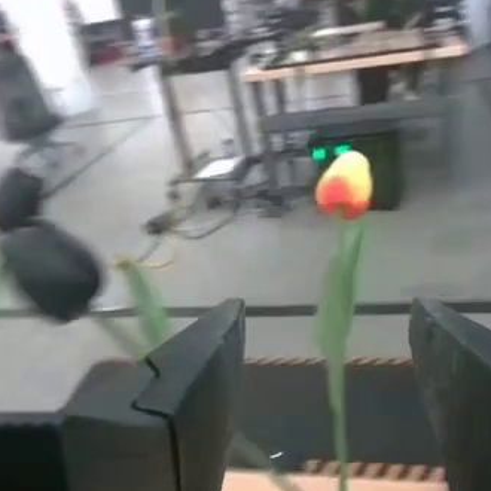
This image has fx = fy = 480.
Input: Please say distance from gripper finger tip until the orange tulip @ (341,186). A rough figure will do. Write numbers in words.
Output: one hundred ninety-five millimetres
